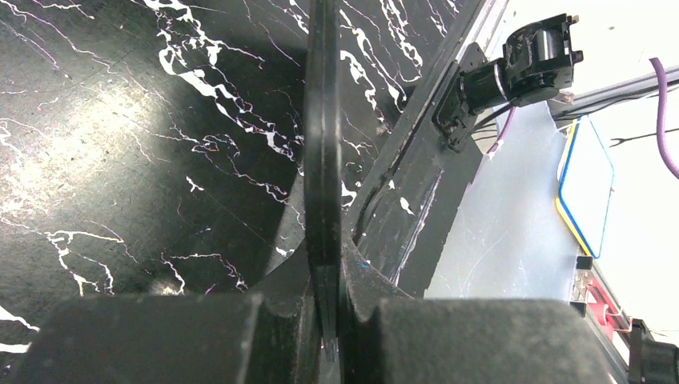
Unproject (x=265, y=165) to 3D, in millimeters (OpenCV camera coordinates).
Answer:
(-60, -27, 307)

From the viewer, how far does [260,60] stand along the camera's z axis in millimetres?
317

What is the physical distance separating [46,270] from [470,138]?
1.670ft

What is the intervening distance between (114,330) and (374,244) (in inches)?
13.96

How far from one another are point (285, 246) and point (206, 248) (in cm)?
6.9

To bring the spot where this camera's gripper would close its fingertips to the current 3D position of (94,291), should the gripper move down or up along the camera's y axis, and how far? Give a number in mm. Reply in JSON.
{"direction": "down", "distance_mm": 44}

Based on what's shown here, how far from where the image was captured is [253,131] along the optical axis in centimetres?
30.4

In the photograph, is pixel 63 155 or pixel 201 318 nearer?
pixel 201 318

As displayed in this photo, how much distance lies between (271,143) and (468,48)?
0.402m

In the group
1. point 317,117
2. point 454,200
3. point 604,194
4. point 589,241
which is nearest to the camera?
point 317,117

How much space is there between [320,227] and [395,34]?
44.1 cm

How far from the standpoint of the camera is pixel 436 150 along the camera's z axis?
46.5 centimetres

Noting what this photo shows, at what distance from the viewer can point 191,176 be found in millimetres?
267

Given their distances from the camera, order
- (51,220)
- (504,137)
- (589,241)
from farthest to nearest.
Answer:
(589,241)
(504,137)
(51,220)

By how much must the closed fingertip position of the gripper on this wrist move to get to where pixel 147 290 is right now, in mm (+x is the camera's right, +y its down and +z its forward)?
(-127, 48, 90)

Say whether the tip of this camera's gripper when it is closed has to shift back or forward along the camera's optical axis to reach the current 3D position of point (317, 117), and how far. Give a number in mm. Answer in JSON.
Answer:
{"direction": "back", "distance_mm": 87}

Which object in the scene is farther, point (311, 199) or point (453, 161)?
point (453, 161)

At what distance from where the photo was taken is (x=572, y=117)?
74.1 centimetres

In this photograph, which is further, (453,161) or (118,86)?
(453,161)

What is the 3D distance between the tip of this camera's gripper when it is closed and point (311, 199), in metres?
0.087

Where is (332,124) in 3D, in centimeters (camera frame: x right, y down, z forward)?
(0.0, -1.3, 6.3)

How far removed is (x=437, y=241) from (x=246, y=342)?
1.422ft

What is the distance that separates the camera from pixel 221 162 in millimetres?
283

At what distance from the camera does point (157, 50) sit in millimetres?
263

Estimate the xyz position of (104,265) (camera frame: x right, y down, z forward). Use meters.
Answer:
(-0.151, 0.046, 0.226)

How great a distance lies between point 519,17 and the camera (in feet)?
2.225

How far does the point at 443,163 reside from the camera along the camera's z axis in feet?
1.544
